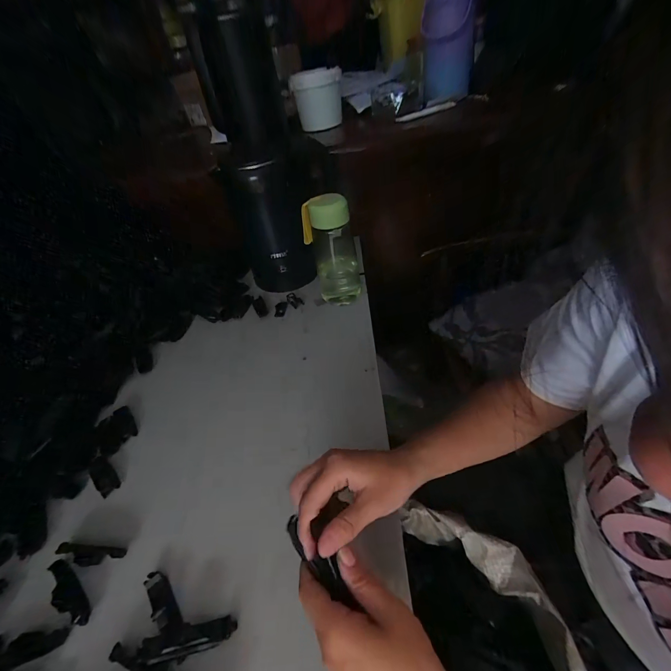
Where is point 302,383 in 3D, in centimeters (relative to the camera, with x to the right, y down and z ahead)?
(-5.0, 7.2, 47.9)

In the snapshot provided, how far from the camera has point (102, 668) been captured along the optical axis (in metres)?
0.281

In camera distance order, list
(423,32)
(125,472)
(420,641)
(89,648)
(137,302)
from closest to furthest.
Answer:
(420,641) → (89,648) → (125,472) → (137,302) → (423,32)

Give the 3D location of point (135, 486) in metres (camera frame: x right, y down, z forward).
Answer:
(-0.257, 0.194, 0.407)

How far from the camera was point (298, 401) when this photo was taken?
1.512ft

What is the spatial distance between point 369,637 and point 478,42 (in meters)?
1.038

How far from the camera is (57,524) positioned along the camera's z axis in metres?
0.389

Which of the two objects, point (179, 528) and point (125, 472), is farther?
point (125, 472)

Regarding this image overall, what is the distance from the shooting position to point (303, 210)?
510mm

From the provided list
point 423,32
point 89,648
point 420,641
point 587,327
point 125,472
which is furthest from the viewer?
point 423,32

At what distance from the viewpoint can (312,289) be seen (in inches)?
25.90

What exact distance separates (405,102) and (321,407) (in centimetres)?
70.5

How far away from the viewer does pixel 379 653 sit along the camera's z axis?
0.204 m

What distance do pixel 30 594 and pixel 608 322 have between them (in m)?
0.613

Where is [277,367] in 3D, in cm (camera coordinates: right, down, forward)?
(-9.3, 5.1, 51.0)

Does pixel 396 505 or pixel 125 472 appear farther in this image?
pixel 125 472

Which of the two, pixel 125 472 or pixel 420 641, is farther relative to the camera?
pixel 125 472

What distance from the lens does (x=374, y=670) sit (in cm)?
19.9

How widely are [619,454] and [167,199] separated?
66.3cm

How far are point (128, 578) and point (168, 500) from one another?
0.077 metres

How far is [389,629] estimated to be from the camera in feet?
0.705

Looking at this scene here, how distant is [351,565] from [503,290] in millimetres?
696

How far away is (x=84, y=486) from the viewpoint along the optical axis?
1.367 feet
